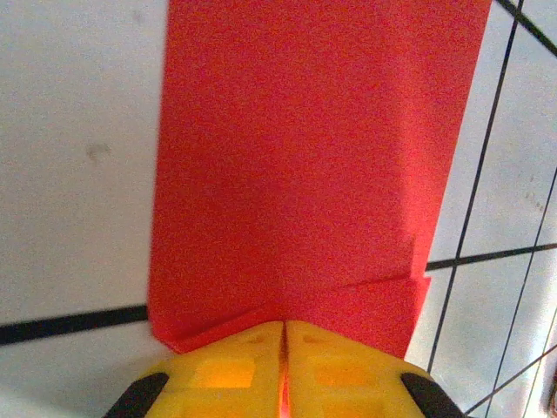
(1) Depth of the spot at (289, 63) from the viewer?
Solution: ~3.0 inches
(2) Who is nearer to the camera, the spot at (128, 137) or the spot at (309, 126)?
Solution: the spot at (128, 137)
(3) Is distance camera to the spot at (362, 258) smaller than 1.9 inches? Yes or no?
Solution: no
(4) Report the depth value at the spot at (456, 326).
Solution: ~6.5 inches
